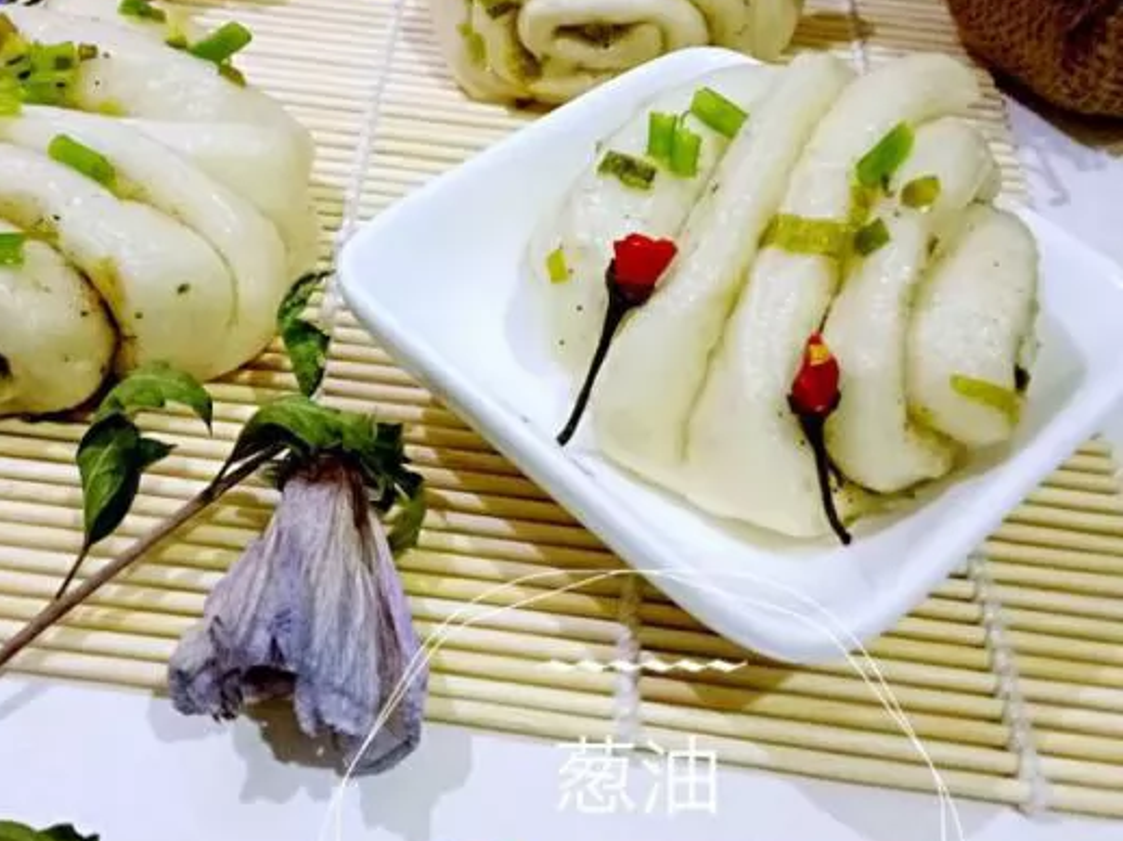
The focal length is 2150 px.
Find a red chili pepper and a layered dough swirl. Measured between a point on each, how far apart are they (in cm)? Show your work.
Red chili pepper: at (623, 300), depth ≈ 37.5 cm
Layered dough swirl: at (796, 272), depth ≈ 37.1 cm
Difference across the image ≈ 3.0 cm
Depth difference = 37.5 − 37.1 = 0.4 cm
Total distance = √(difference across the image² + depth difference²) = √(3.0² + 0.4²) = 3.0 cm
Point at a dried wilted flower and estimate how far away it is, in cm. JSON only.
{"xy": [313, 625], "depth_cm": 35.0}
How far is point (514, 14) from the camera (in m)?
0.498
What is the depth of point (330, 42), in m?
0.544
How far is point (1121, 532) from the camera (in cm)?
41.0
